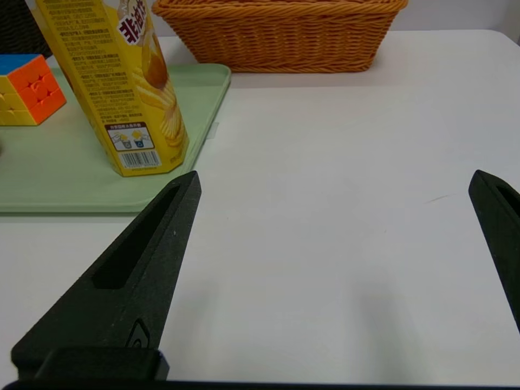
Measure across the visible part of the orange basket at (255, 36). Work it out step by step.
True span: about 24.4 cm
Edge pixels: (178, 36), (384, 36)
Span in pixels = 384 - 178 = 206 px
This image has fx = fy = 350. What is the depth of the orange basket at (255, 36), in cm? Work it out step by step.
Depth = focal length * true span / span in pixels = 350 * 24.4 / 206 = 41.5 cm
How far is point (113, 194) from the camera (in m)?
0.281
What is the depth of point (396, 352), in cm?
18.1
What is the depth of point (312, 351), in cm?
18.3
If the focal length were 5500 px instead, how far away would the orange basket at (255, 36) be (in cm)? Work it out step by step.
Depth = focal length * true span / span in pixels = 5500 * 24.4 / 206 = 651.5 cm
